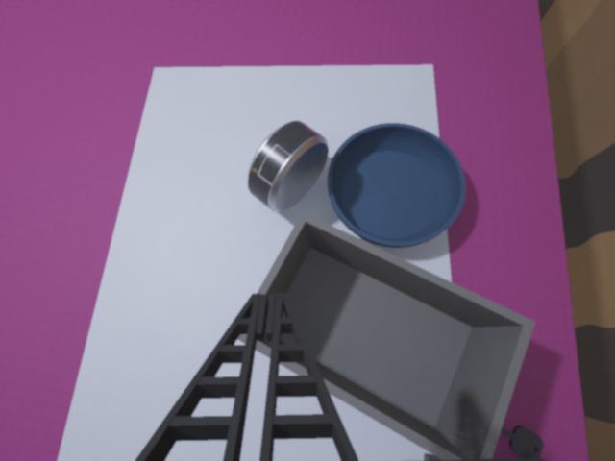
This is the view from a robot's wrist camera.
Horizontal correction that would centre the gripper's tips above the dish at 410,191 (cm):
16
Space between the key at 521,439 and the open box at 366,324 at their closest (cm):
3
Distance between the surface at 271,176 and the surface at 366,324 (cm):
16
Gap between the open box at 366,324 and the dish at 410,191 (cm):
2
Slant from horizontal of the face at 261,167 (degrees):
37
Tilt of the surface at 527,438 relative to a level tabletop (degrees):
0
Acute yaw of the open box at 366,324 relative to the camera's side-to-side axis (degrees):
28
